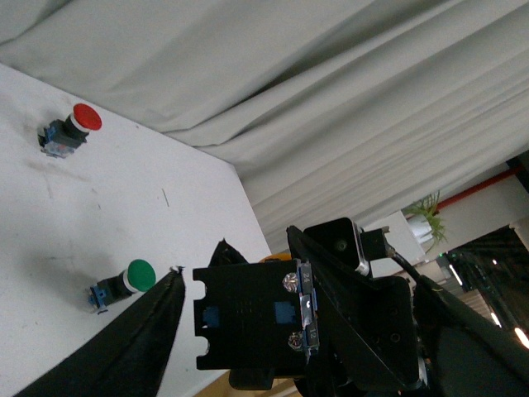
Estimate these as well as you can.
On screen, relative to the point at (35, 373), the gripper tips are higher.
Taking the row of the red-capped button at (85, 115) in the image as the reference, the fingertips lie below it.
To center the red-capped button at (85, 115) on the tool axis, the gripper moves 0.231 metres left and 0.039 metres down.
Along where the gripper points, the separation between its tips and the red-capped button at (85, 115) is 0.329 metres.
